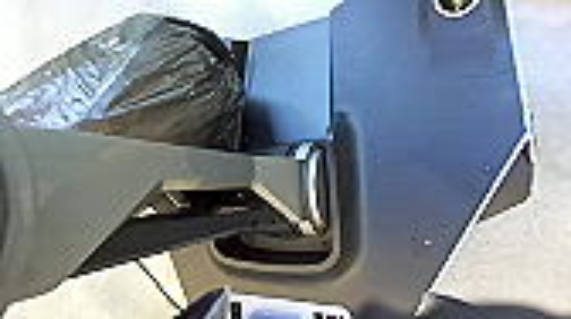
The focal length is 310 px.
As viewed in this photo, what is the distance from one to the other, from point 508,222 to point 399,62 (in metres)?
0.412

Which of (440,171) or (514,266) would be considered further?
(514,266)

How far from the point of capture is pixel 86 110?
334 millimetres

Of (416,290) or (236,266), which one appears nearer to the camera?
(416,290)

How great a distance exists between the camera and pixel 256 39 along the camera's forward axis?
611 mm

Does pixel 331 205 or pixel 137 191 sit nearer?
pixel 137 191

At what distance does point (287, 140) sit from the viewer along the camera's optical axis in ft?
1.622

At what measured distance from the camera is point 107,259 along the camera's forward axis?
0.593 feet

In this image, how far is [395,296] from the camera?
14.65 inches

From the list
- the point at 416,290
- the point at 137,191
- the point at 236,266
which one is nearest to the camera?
the point at 137,191

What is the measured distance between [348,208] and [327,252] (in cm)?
6.5

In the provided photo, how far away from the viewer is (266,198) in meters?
0.319

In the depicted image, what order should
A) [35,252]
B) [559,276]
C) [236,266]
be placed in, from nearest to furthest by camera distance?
[35,252], [236,266], [559,276]

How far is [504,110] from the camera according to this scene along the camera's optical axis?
365mm

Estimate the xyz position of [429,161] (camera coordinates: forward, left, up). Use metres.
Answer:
(0.390, -0.184, -0.002)

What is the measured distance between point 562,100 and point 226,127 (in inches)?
24.20

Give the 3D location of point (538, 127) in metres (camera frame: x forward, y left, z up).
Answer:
(0.578, -0.478, 0.061)

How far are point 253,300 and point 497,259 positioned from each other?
48.4cm

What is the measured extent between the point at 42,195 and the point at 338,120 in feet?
1.200

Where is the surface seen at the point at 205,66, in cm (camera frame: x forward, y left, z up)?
(38.9, 10.0, 11.9)

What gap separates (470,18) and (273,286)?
1.479 ft

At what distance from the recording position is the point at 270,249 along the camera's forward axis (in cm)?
45.9

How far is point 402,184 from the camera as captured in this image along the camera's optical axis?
0.395 meters
